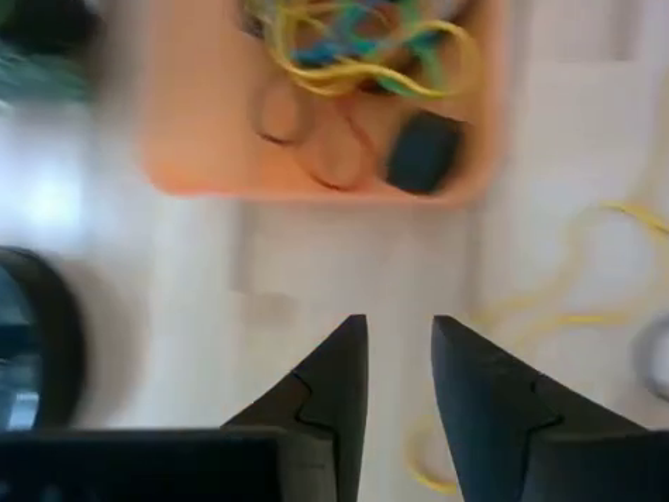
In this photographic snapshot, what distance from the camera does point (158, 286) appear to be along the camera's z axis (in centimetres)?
24.5

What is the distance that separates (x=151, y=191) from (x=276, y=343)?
0.348ft

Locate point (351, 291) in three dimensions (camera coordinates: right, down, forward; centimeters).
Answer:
(0.8, 1.9, 21.3)

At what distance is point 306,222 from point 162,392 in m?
0.12

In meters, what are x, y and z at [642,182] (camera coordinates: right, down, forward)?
(0.124, -0.028, 0.176)

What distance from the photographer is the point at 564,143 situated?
7.30 inches

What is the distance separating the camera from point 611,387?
178 millimetres

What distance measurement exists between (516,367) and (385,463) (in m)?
0.15

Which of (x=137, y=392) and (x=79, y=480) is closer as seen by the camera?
(x=79, y=480)

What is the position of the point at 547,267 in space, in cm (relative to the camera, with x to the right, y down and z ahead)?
(8.9, 0.7, 18.6)

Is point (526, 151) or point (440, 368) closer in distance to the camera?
point (440, 368)

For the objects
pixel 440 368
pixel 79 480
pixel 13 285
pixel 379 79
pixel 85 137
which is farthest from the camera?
pixel 85 137

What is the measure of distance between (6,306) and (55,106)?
0.378ft

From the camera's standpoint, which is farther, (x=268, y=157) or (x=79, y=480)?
(x=268, y=157)

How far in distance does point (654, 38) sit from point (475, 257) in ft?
0.37

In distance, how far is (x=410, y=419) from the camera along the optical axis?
0.20 metres

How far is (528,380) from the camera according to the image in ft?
0.23

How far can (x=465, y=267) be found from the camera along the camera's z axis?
7.75 inches

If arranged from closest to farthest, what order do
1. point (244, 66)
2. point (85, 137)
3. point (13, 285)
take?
point (244, 66) < point (13, 285) < point (85, 137)

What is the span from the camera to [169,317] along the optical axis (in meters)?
0.24

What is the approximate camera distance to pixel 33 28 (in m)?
0.22

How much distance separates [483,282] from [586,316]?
0.142ft

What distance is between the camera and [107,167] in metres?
0.26
